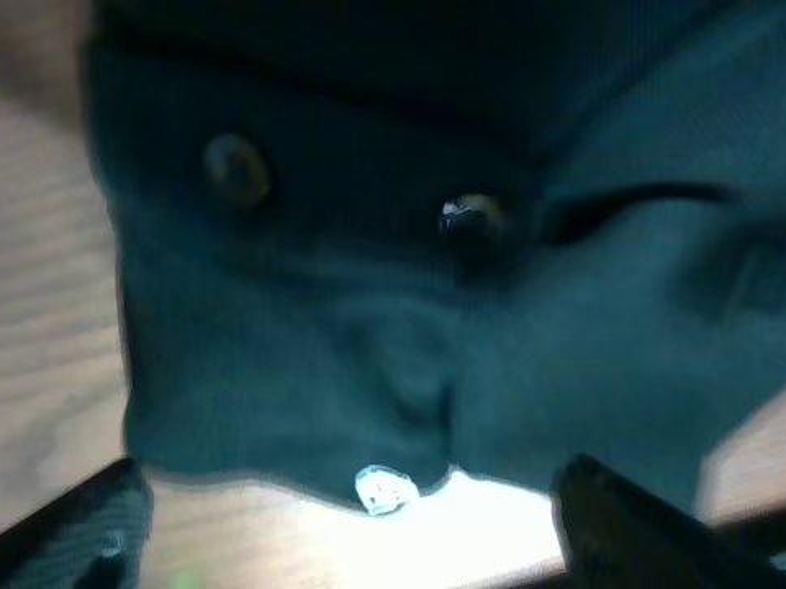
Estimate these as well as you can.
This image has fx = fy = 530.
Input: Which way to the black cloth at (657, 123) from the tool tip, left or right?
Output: right
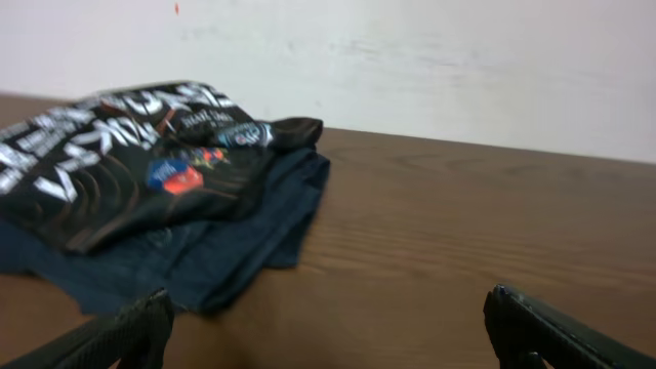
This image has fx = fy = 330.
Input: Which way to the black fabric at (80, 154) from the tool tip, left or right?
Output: left
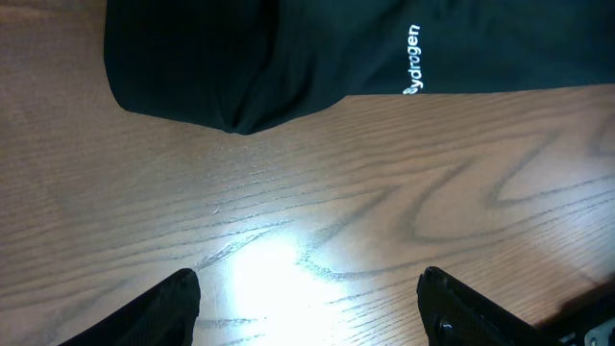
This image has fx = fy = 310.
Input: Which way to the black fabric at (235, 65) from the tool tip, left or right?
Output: left
